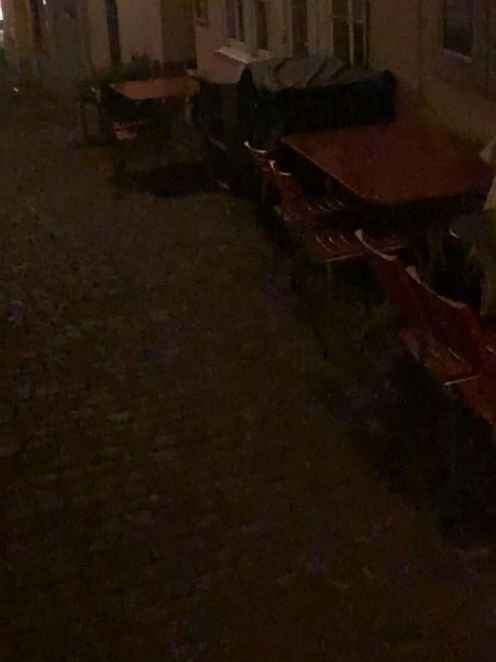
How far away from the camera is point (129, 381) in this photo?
4.55 m

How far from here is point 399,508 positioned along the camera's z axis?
3.32 meters

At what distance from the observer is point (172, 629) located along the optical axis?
284 cm

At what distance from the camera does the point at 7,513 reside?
355cm

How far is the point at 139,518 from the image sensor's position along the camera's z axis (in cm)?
343

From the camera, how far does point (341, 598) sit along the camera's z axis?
2882mm

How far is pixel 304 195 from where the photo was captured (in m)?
4.58

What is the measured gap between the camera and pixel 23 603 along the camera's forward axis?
9.97 ft
